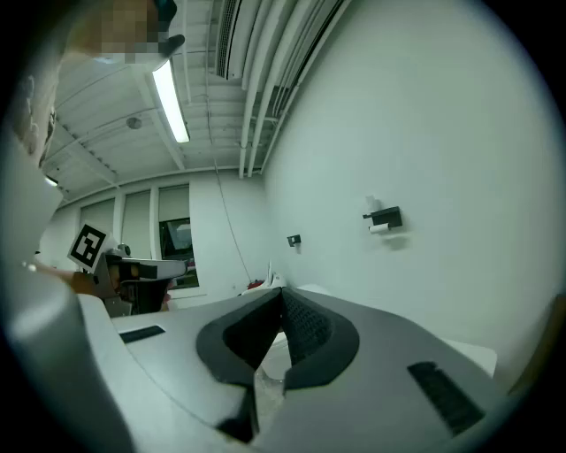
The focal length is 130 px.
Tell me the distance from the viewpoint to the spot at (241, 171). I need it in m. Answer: 2.308m
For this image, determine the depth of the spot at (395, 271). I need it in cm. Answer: 58.7cm
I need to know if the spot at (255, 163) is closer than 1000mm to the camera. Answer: no
